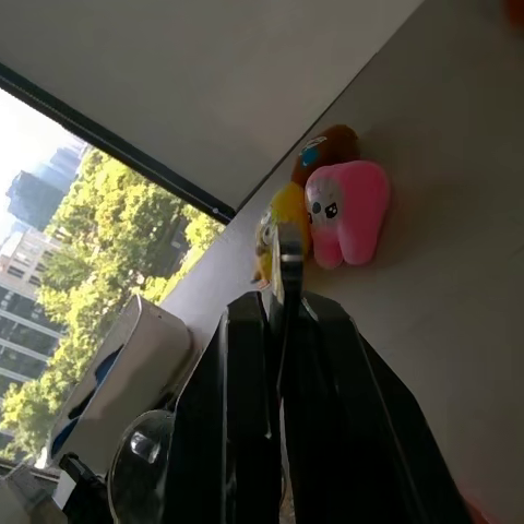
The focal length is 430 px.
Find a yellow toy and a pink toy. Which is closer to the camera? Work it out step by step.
Yellow toy: pixel (286, 207), depth ≈ 42.6 cm
Pink toy: pixel (347, 193), depth ≈ 35.9 cm
Comparison: 35.9 < 42.6
Answer: pink toy
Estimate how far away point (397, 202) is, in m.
0.377
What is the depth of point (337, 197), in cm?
36.4
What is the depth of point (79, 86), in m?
0.751
